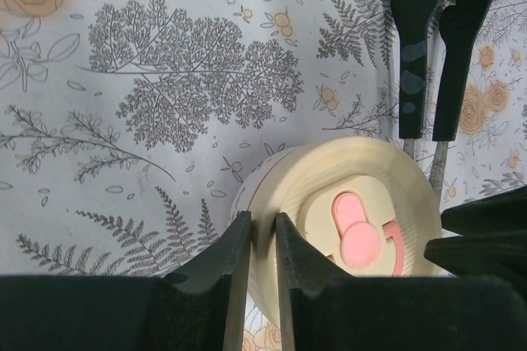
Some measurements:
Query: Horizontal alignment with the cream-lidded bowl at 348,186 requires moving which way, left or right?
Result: right
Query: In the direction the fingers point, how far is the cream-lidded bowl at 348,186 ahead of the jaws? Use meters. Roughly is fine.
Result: 0.02
